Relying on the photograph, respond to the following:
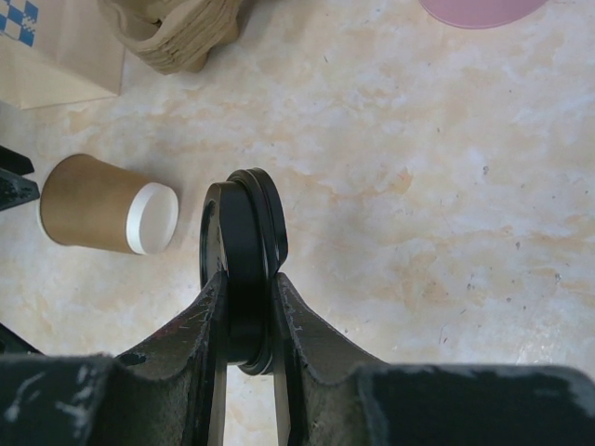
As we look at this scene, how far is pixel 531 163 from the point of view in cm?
28.8

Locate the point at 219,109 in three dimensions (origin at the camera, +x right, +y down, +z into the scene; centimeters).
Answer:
(-7.3, -10.6, 37.2)

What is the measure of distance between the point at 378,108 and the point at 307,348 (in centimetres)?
27.9

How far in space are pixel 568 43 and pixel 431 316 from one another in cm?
21.2

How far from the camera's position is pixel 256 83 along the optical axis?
1.196 ft

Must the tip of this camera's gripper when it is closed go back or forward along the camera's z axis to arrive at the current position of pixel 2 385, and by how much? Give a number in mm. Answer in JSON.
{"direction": "back", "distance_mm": 118}

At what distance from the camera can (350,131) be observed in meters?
0.33

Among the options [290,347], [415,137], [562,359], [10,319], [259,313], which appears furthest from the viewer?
[10,319]

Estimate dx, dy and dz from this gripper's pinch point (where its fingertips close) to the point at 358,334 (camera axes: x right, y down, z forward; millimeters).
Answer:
(62, 63, 158)

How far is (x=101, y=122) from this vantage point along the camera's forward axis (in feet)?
1.36

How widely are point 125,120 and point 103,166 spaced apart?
0.10 meters

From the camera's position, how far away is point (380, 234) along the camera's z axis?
1.022 ft

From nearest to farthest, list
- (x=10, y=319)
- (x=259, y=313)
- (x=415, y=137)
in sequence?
(x=259, y=313) < (x=415, y=137) < (x=10, y=319)

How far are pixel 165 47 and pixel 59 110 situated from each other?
0.699 feet

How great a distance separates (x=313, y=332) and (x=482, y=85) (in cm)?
28.2

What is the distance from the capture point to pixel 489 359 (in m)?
0.28

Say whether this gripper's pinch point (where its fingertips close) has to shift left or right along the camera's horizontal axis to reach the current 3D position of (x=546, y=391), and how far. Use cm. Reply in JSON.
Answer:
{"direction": "right", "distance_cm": 3.7}

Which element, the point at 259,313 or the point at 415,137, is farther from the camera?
the point at 415,137

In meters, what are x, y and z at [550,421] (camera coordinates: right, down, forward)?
(0.019, 0.015, 0.032)

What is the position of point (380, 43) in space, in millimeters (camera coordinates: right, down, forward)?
(67, -147, 334)

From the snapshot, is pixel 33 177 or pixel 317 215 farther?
pixel 33 177

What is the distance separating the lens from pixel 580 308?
0.27 metres

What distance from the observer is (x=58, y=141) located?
0.43 m

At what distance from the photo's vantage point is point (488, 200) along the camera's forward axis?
29.3 cm

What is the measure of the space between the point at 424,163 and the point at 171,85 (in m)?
0.25

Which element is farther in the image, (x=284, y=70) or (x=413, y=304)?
(x=284, y=70)

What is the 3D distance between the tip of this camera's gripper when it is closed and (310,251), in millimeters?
180
